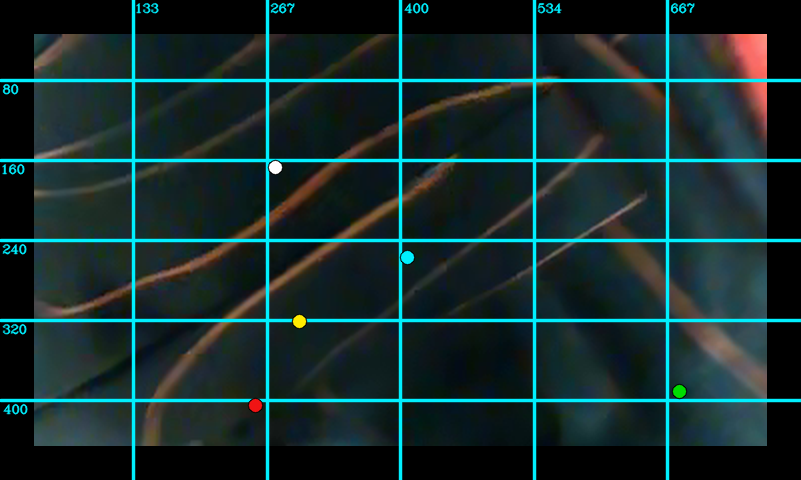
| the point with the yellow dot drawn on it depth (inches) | 3.4 |
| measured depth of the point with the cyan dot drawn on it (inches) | 3.3 |
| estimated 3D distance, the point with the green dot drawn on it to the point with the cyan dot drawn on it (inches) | 1.6 |
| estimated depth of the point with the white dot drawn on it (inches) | 3.3 |
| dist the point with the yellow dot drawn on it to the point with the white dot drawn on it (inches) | 0.8 |
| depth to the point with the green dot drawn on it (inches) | 3.4 |
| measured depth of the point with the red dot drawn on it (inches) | 3.6 |
